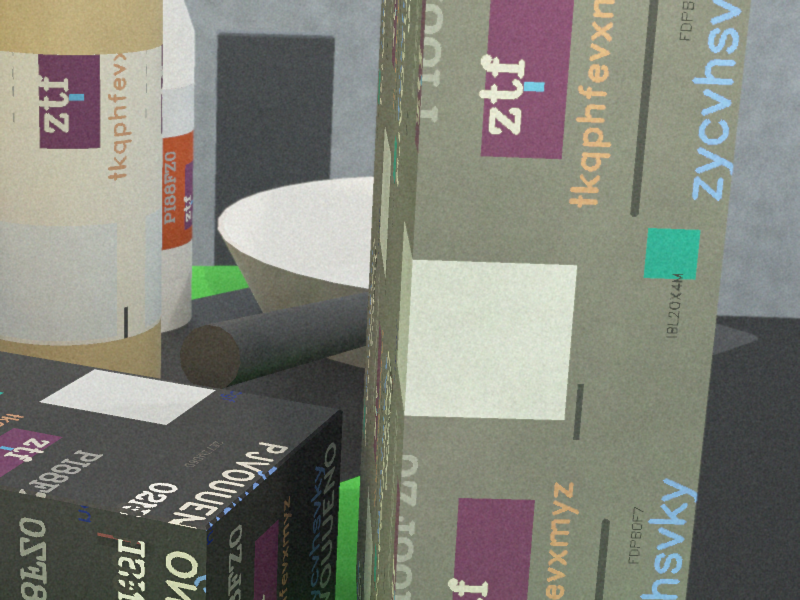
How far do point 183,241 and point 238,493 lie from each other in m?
0.347

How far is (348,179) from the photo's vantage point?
890 mm

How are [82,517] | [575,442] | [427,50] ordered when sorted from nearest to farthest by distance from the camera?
[427,50], [575,442], [82,517]

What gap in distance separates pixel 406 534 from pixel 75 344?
325 mm

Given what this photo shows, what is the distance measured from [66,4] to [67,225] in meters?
0.081

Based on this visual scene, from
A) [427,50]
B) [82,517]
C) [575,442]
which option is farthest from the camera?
[82,517]

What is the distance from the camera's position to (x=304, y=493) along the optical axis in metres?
0.469

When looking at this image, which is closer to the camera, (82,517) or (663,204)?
(663,204)

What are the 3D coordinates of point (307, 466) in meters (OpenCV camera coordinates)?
(-0.027, 0.048, 0.468)

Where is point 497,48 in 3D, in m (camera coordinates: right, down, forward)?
(0.017, -0.045, 0.287)

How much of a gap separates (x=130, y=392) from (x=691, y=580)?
225.7 centimetres

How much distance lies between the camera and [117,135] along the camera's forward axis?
598mm

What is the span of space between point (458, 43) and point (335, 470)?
0.751ft

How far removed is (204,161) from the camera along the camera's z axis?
3.919 m

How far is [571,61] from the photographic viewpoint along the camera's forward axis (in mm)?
289

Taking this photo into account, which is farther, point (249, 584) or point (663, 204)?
point (249, 584)

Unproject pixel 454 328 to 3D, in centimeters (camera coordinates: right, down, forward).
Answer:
(1.0, 0.5, 30.2)

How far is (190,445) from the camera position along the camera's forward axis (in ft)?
1.497

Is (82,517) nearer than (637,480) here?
No

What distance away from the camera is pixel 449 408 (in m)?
0.307

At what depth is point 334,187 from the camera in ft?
2.898

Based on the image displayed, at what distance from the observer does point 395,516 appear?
0.325m

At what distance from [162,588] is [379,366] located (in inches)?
3.14
